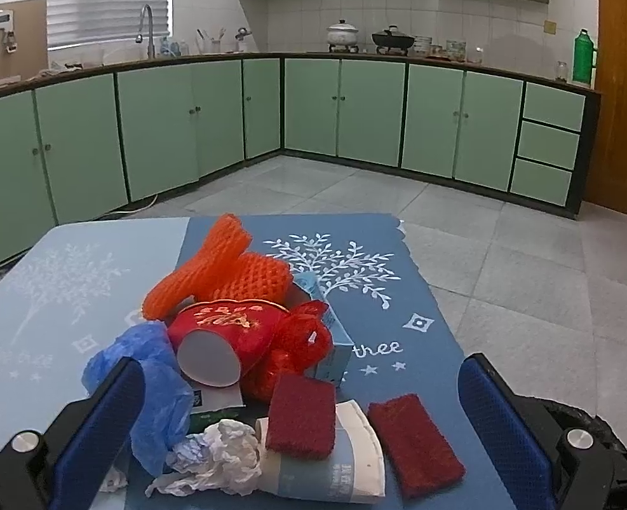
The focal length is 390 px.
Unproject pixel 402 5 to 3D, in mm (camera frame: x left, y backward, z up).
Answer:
(-657, -2341, 1791)

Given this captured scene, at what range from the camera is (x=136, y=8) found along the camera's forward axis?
1896 millimetres

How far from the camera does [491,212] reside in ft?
6.44

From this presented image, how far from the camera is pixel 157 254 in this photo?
492 millimetres

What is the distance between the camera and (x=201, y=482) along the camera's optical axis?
0.20 meters

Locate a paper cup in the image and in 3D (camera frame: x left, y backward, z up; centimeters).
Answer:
(333,468), at (-1.2, -20.0, -12.3)

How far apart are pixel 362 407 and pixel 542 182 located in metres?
2.16

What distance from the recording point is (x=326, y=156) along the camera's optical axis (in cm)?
265.4

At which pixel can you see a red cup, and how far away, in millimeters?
(219, 341), 245 millimeters

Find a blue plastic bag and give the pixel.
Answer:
[149,385]

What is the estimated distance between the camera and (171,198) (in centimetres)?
205.0

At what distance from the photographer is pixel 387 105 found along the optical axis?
2262mm

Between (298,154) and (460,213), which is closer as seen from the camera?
(460,213)

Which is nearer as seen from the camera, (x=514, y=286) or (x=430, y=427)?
(x=430, y=427)

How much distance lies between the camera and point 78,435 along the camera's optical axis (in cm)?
6.7

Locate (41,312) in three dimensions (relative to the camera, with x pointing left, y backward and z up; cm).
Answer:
(31.1, -36.5, -6.8)

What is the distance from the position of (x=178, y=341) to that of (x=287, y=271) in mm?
127

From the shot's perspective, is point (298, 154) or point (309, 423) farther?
point (298, 154)

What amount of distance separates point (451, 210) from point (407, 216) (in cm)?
28.3

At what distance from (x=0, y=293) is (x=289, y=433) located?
1.440ft

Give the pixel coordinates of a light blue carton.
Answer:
(340, 337)
